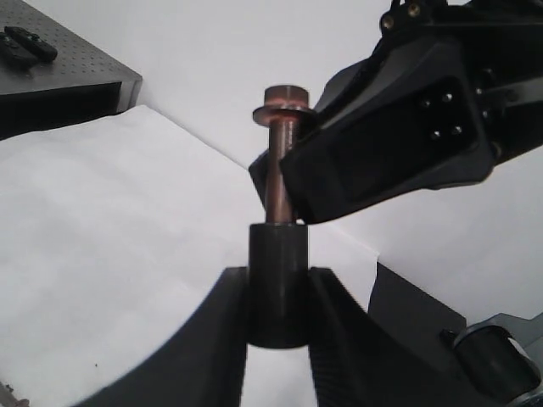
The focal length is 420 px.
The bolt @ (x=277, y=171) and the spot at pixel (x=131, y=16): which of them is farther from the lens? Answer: The spot at pixel (x=131, y=16) is the more distant one.
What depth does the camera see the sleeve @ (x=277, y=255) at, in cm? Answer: Maybe 11.0 cm.
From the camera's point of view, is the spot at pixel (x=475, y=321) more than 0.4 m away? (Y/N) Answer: Y
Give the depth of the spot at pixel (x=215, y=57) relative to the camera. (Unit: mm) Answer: Roughly 800 mm.
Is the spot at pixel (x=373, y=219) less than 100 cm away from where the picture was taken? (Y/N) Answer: Y
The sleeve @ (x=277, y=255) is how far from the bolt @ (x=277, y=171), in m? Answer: Best guess: 0.025 m.
